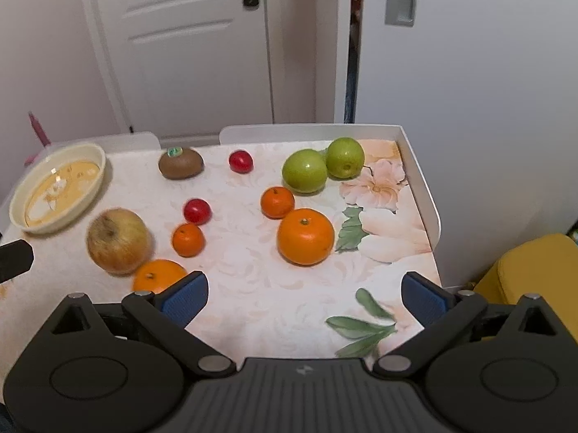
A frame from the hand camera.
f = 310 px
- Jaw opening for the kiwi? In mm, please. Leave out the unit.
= 43
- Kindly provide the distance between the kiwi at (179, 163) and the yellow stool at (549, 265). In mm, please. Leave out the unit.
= 914
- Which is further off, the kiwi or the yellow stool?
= yellow stool
